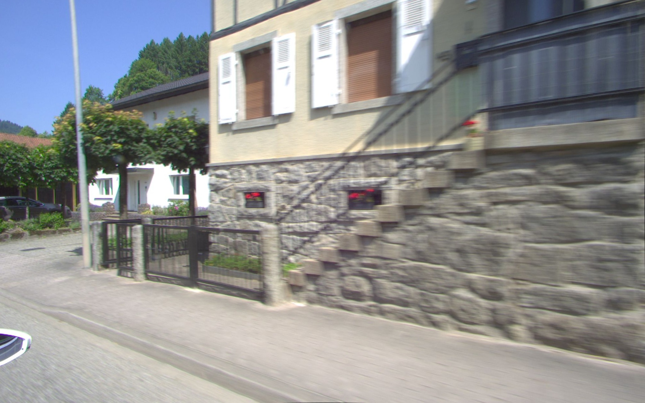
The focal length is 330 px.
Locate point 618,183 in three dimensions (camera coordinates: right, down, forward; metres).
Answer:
(2.49, -0.20, 2.78)

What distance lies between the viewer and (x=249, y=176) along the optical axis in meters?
6.60

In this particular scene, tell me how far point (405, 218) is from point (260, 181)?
3538 mm

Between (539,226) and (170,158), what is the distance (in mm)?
10080

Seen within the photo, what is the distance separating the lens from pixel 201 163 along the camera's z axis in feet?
32.8

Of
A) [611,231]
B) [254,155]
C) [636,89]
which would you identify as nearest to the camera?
[636,89]

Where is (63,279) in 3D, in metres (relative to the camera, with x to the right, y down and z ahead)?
(-5.20, 1.40, 6.63)

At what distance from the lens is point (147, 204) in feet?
58.7

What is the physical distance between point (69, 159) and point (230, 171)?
468cm

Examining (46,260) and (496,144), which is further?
(46,260)

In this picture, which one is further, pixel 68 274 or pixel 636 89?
pixel 68 274

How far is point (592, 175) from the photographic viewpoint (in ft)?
9.41

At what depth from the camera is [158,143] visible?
988 cm

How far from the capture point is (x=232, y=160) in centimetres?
692

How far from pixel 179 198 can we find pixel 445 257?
54.6 ft

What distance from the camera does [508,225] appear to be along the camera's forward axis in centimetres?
321

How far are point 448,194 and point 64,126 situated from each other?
26.3 feet

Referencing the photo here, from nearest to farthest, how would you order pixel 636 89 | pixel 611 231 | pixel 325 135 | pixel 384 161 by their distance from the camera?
pixel 636 89 < pixel 611 231 < pixel 384 161 < pixel 325 135

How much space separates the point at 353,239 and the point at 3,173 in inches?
575

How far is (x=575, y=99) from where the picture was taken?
9.38 feet

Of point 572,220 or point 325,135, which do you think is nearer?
point 572,220

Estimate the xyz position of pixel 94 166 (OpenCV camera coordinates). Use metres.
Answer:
(-6.00, -1.05, 8.66)

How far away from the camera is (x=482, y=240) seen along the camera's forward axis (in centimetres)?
330
